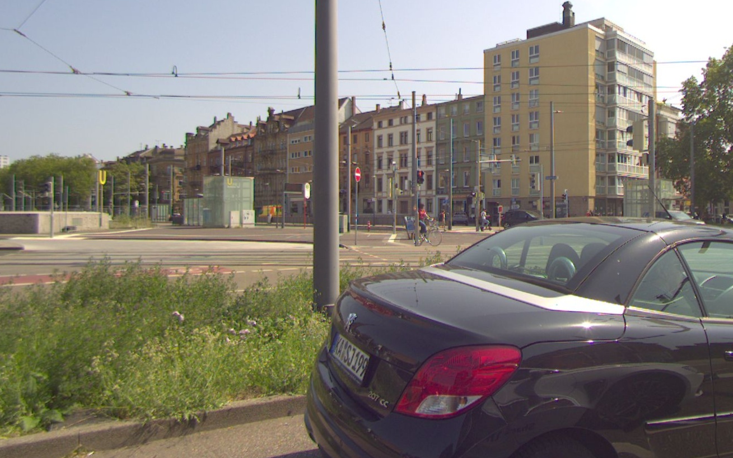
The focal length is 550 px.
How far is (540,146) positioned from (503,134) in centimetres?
612

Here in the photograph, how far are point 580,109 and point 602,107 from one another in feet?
15.5

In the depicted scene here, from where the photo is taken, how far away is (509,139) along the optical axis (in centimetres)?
7033

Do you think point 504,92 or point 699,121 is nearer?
point 699,121

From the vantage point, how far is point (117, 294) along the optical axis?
614cm

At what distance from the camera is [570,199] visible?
63.4 m

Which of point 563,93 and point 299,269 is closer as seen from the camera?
point 299,269

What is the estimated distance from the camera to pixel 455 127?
254 feet

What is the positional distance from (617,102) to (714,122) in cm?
1253

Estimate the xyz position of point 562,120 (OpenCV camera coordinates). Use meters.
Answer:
(23.75, -12.60, 63.86)

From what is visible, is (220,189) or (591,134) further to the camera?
(591,134)

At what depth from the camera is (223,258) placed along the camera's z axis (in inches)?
642

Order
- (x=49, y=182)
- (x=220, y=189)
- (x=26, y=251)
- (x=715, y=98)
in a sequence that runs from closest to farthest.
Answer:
(x=26, y=251) → (x=49, y=182) → (x=220, y=189) → (x=715, y=98)

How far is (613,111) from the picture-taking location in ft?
209

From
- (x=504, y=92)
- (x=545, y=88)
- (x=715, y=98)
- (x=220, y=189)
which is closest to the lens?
(x=220, y=189)

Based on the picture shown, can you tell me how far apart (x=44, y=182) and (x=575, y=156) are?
5191 centimetres

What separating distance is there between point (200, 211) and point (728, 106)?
5586 centimetres

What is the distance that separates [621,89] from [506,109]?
1456 centimetres

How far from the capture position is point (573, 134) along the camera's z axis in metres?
62.8

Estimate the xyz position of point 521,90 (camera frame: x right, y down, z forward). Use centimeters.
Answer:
(1991, -1713, 6834)

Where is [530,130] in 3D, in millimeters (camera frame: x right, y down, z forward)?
(20776, -11940, 67461)

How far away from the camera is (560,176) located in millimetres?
64293

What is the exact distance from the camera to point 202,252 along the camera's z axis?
18.8m
